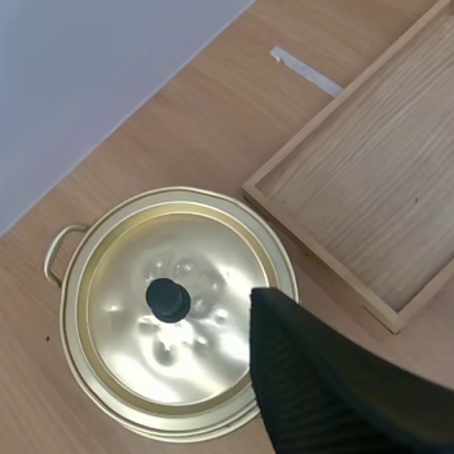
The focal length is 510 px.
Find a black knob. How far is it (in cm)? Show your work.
Pixel: (168, 298)
Endpoints: (168, 278), (168, 322)
Size in pixels = 322 - 278 = 44 px
Real size ≈ 2.8 cm
Distance from the camera = focal length · real size / size in pixels = 510 · 2.8 / 44 = 32.5 cm
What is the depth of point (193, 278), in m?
0.352
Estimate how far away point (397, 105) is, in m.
0.430
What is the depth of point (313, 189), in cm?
42.2
